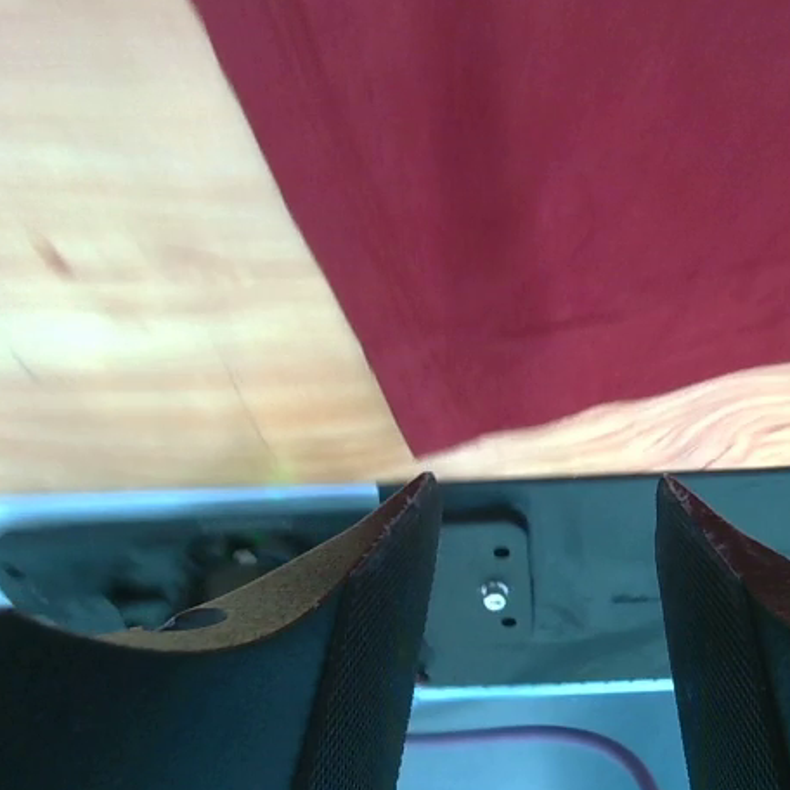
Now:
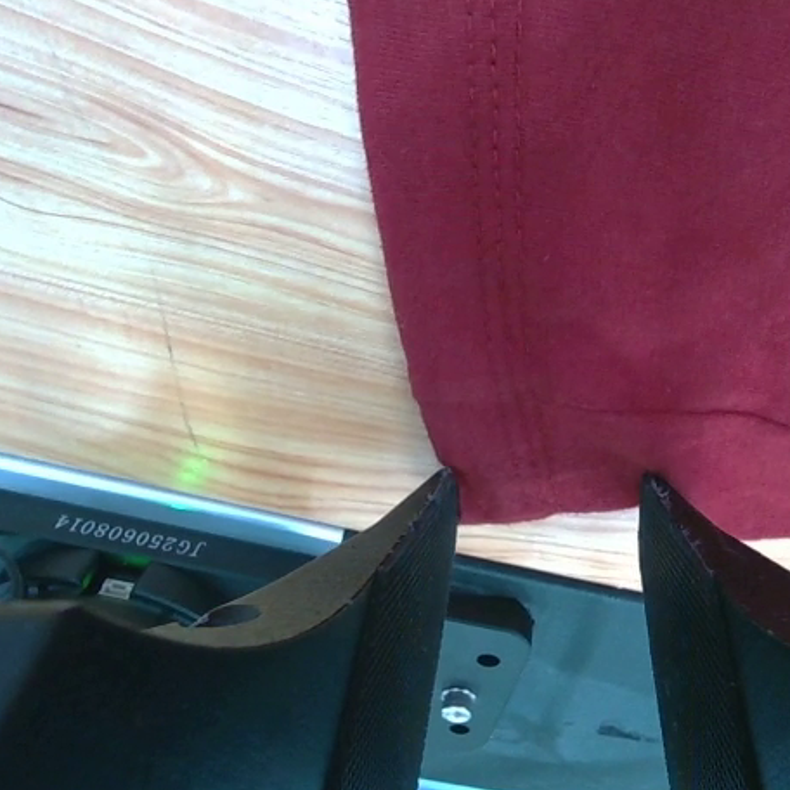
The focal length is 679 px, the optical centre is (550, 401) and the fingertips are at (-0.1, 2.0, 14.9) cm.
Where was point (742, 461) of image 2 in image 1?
[598, 352]
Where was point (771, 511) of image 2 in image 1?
[640, 381]
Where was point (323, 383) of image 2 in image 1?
[330, 383]
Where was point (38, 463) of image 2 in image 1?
[182, 490]
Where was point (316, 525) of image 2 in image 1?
[360, 484]
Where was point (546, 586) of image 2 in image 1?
[527, 488]
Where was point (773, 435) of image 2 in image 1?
[606, 328]
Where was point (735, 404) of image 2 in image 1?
[569, 315]
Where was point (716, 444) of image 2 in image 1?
[574, 346]
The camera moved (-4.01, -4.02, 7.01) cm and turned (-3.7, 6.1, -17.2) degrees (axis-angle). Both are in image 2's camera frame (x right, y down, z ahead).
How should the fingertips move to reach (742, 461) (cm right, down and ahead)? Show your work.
In image 1: (598, 352)
Lens distortion: small
With the camera's turn undone = (598, 352) rotated by (3.7, -6.1, 17.2) degrees = (546, 314)
Shift in x = 546 - 742 = -196 px
Pixels from centre = 546 - 550 = -4 px
Depth = (focal length · move right - pixels from centre · move ahead) / shift = (679 · (-4.01) - (-4) · 7.01) / (-196) = (-2722.79 - (-28.04)) / (-196) = -2694.75 / (-196) = 13.7 cm
Right of the camera = (x - centre x) · depth / focal length = (742 - 550) · 13.7 / 679 = 3.9 cm
Down from the camera = (y - centre y) · depth / focal length = (461 - 401) · 13.7 / 679 = 1.2 cm
From the fingertips = (right, down, depth) - fingertips = (3.9, 1.2, 13.7) - (-0.1, 2.0, 14.9) = (4.0, -0.8, -1.2) cm
Would closing now pinch that exact spot? maybe
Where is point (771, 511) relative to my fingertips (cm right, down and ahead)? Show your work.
In image 1: (640, 381)
Lens distortion: small
With the camera's turn undone = (640, 381) rotated by (3.7, -6.1, 17.2) degrees = (577, 355)
Shift in x = 577 - 771 = -194 px
Pixels from centre = 577 - 550 = 27 px
Depth = (focal length · move right - pixels from centre · move ahead) / shift = (679 · (-4.01) - 27 · 7.01) / (-194) = (-2722.79 - 189.27) / (-194) = -2912.06 / (-194) = 15.0 cm
Right of the camera = (x - centre x) · depth / focal length = (771 - 550) · 15.0 / 679 = 4.9 cm
Down from the camera = (y - centre y) · depth / focal length = (511 - 401) · 15.0 / 679 = 2.4 cm
From the fingertips = (right, down, depth) - fingertips = (4.9, 2.4, 15.0) - (-0.1, 2.0, 14.9) = (5.0, 0.4, 0.1) cm
Would closing now pinch that exact spot? no
